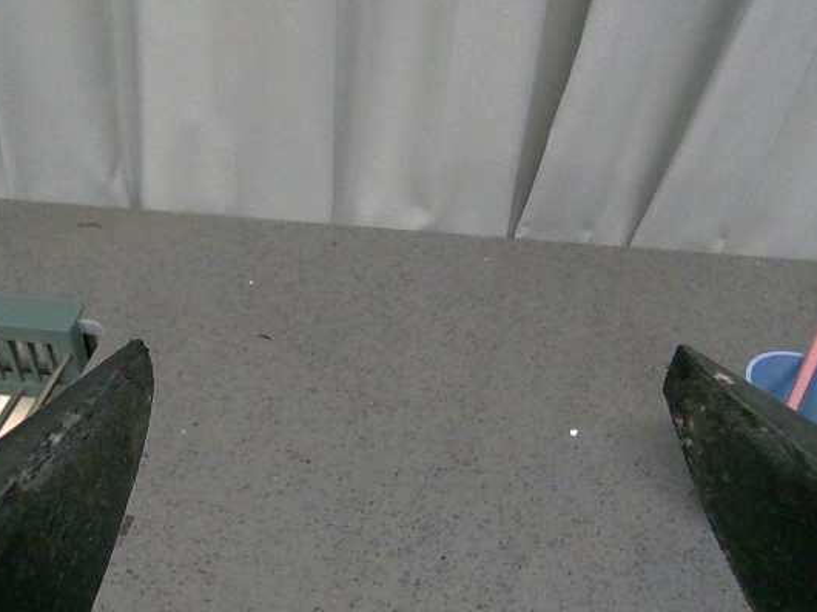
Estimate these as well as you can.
What forward distance along the tool axis separates the fingertips from the pink chopstick @ x=799, y=392? Answer in a sentence.
That'd be 194 mm.

What 3D move, in the hand's own frame, puts the fingertips on the blue cup @ x=771, y=372? Answer in a sentence.
Shift 260 mm to the right, 195 mm down and 219 mm forward.

Gripper-to-pink chopstick @ x=799, y=392 alignment offset, please. Answer in a sentence.
Shift it 260 mm to the right and 188 mm down.

